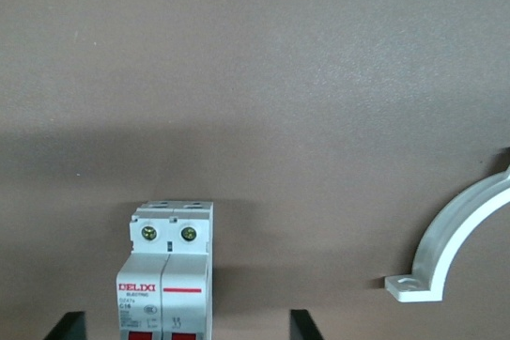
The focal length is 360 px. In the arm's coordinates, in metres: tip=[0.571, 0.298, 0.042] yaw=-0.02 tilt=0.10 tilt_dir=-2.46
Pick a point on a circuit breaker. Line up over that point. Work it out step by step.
Circuit breaker: at (165, 289)
Spot straight below the gripper: (187, 318)
Gap right in the picture ≈ -0.005 m
Gap up in the picture ≈ 0.024 m
Picture right, in the arm's axes = (cos(yaw), sin(yaw)) = (cos(-0.02), sin(-0.02)) = (1.000, -0.020)
Picture up, in the arm's axes = (-sin(yaw), cos(yaw)) = (0.020, 1.000)
Move = gap right · picture right + gap up · picture up = -0.005 · (1.000, -0.020) + 0.024 · (0.020, 1.000) = (-0.005, 0.024) m
New position = tip + move = (0.571, 0.298) + (-0.005, 0.024) = (0.566, 0.322) m
Distance to move = √((-0.005)² + 0.024²) = 0.025 m
Lined up to begin with (within 0.02 m)? 0.025 ≥ 0.02, so no
